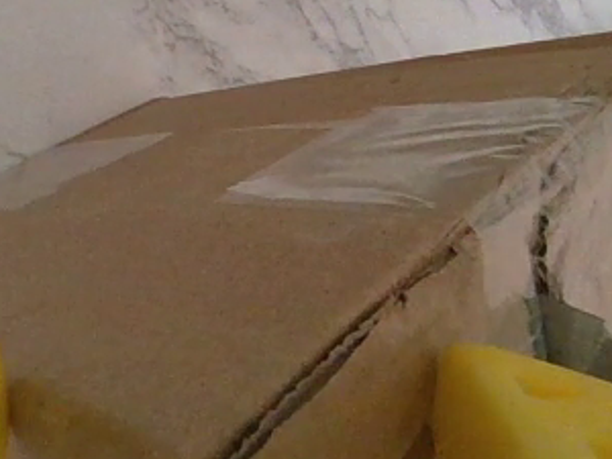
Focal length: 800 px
### I want to know how far the spot at pixel (519, 23) is from the camera. Report lengths in mm. Just the number.
440

### What's the extra depth of the spot at pixel (449, 45) beyond the spot at pixel (345, 37)? Report lengths in mm. Just the number.
56

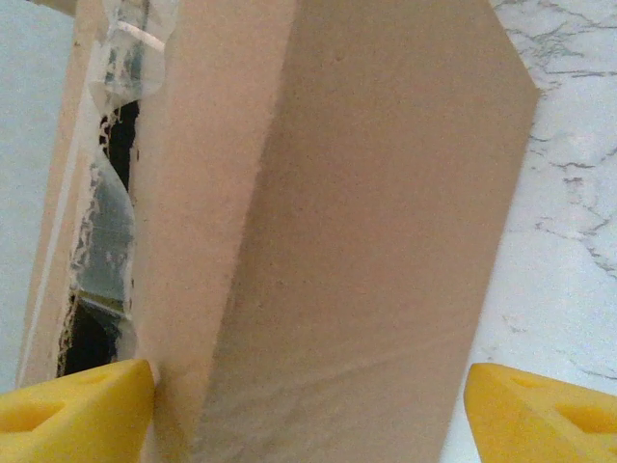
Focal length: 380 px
### I want to know how far the spot at pixel (254, 71) is from the camera. Report lengths in mm. Just the number.
78

### What's the extra depth of the spot at pixel (472, 24) beyond the spot at pixel (288, 148)? Report lengths in mm. Just the number.
41

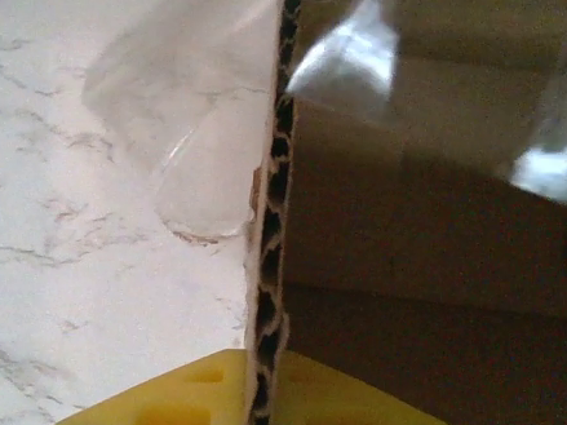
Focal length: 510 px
### I want to know how far the spot at pixel (184, 84) is from the camera. Report lengths in mm. Just the number.
282

